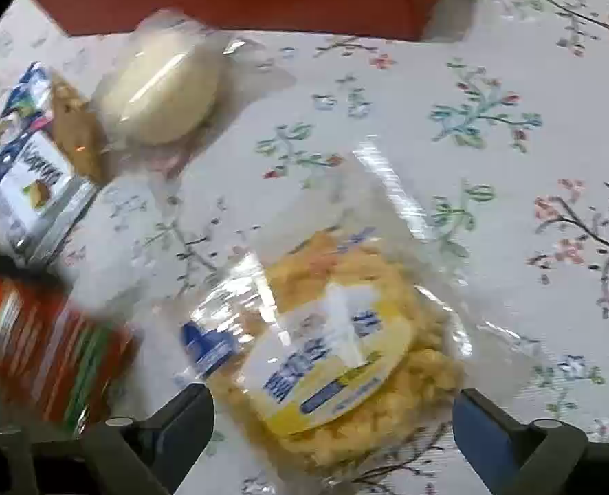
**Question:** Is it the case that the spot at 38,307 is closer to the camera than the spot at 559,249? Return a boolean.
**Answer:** false

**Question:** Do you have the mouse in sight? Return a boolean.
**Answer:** false

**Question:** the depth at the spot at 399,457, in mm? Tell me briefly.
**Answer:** Roughly 166 mm from the viewpoint.

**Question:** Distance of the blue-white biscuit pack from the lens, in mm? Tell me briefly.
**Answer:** It's 275 mm away.

